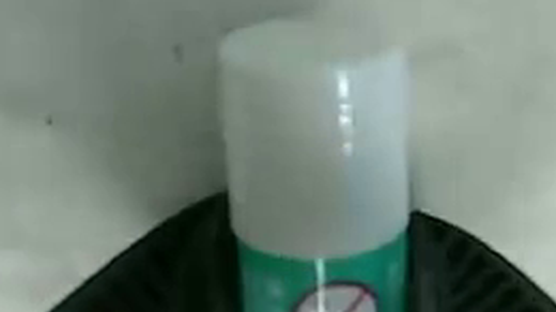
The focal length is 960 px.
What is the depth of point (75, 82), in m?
0.131
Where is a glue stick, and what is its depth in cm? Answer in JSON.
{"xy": [315, 139], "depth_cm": 11.1}
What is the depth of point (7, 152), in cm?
13.3
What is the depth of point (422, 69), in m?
0.134
